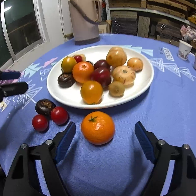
Looking through the camera, the mandarin @ <98, 127> is about 10.8 cm away.
Side to side, the width of the mandarin @ <98, 127> is about 4.3 cm.
